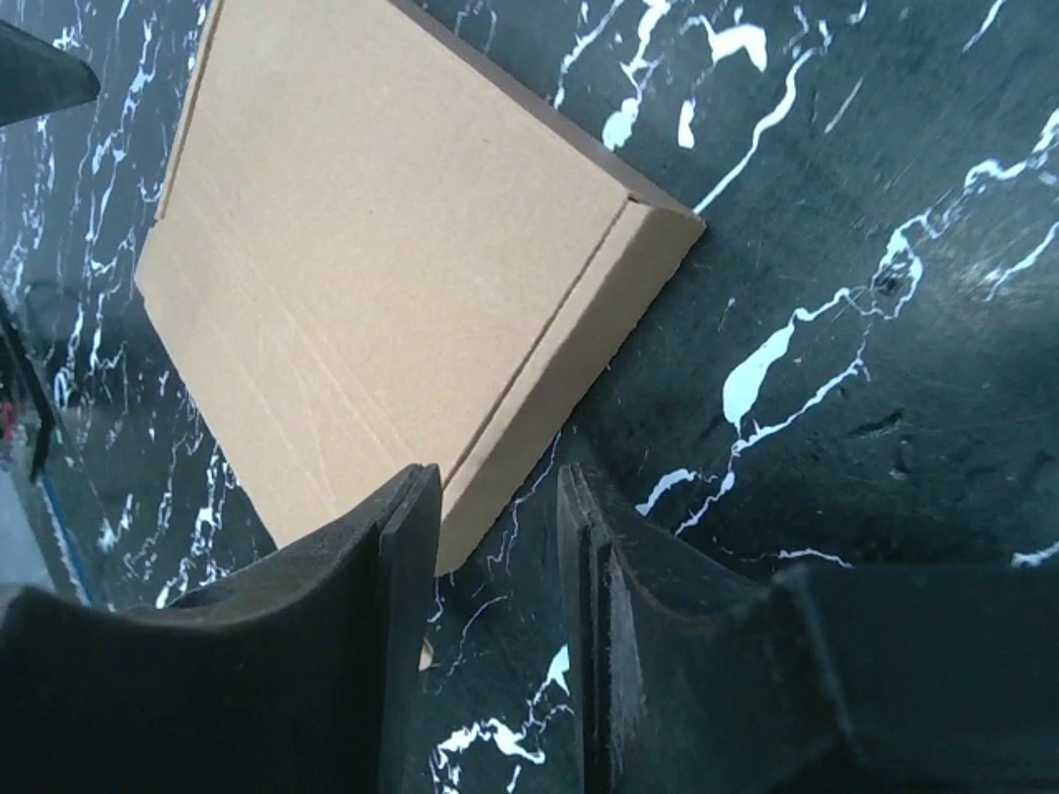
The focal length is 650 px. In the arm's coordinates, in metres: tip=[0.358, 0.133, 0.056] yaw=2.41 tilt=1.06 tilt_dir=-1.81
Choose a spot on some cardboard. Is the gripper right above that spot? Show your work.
Cardboard: pixel (399, 263)
Going straight down, the gripper lands at: (594, 462)
Offset right in the image ≈ -0.042 m
Offset up in the image ≈ 0.055 m
Image right, in the arm's axes = (cos(yaw), sin(yaw)) = (cos(2.41), sin(2.41)) = (-0.744, 0.668)
Image up, in the arm's axes = (-sin(yaw), cos(yaw)) = (-0.668, -0.744)
Move = offset right × image right + offset up × image up = -0.042 × (-0.744, 0.668) + 0.055 × (-0.668, -0.744) = (-0.005, -0.069) m
New position = tip + move = (0.358, 0.133) + (-0.005, -0.069) = (0.353, 0.064) m
Length of the move = √((-0.005)² + (-0.069)²) = 0.069 m
Lined up (within 0.02 m)? 0.069 ≥ 0.02, so no
